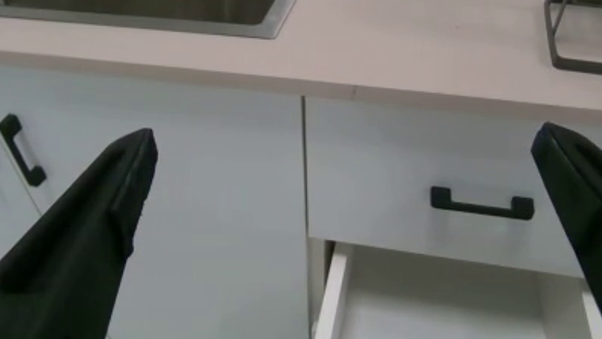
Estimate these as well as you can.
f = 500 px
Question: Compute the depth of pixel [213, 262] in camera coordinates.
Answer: ~27.0 inches

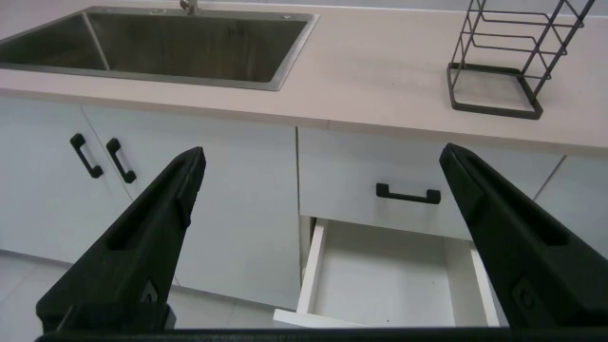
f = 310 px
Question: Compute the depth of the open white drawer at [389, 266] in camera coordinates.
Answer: ~28.2 inches

